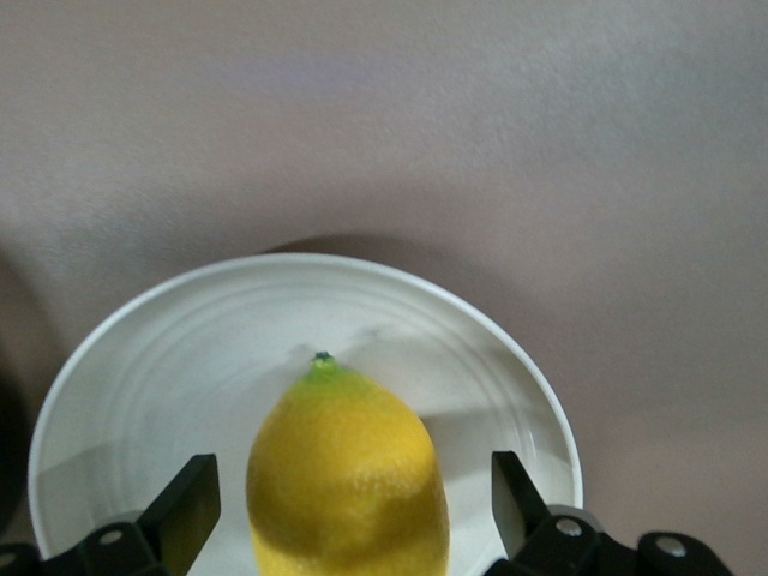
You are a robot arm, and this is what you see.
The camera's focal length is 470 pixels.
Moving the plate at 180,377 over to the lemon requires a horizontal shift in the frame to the right.
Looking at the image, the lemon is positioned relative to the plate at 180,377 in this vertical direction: down.
